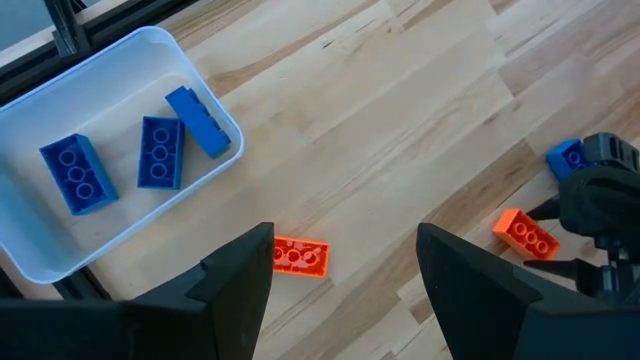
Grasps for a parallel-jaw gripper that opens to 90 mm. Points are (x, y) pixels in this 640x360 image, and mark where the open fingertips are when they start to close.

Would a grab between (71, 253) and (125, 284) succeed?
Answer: No

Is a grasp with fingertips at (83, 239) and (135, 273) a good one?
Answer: No

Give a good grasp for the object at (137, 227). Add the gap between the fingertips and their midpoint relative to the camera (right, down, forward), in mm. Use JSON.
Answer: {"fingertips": [[114, 225], [137, 246]], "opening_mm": 26, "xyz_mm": [-165, 45, 271]}

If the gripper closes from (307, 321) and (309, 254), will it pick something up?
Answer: No

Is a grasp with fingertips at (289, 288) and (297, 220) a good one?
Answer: Yes

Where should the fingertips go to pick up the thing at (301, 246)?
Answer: [[299, 282], [306, 228]]

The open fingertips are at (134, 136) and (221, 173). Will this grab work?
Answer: Yes

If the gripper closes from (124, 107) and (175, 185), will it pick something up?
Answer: No

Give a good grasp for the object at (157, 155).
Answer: [[147, 108], [220, 171]]

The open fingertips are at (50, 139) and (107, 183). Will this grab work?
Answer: No

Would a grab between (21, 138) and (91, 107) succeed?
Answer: No

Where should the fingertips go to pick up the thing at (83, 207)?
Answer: [[55, 190], [116, 163]]

